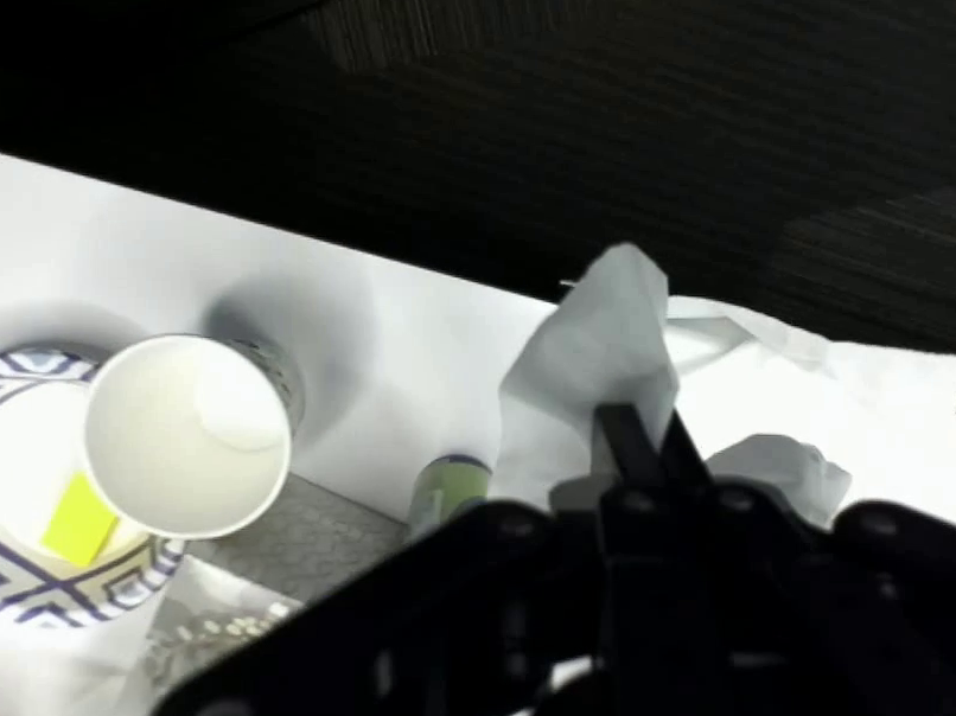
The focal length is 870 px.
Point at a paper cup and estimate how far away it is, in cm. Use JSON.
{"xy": [191, 417], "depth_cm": 38.4}
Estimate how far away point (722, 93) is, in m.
1.220
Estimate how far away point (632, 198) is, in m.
1.249
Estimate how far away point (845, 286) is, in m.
1.276
